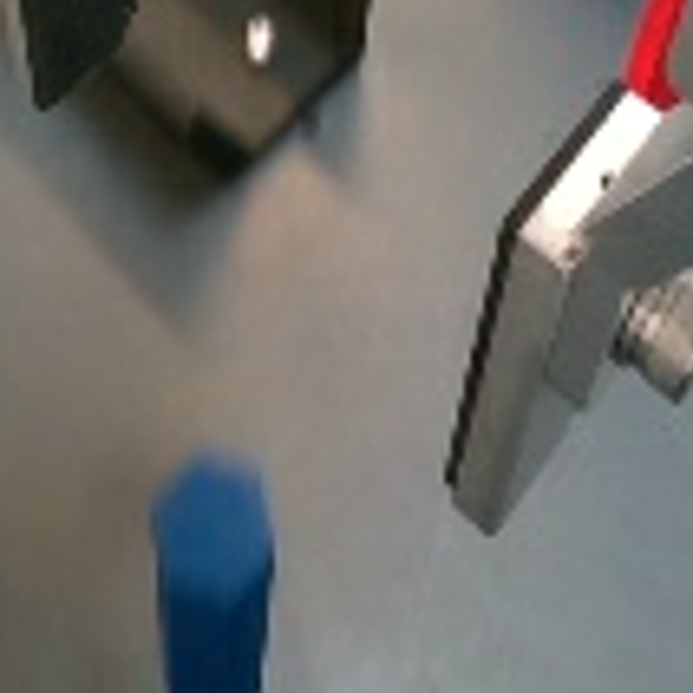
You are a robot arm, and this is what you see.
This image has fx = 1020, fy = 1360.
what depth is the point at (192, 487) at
18.1 centimetres, roughly.
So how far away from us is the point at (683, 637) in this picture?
29.2 centimetres.
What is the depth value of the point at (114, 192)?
It's roughly 34.5 centimetres from the lens.
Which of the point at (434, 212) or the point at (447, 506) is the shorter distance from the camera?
That's the point at (447, 506).
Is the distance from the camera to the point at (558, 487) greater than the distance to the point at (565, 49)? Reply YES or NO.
NO
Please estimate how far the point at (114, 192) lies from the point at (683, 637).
I get 20.6 centimetres.
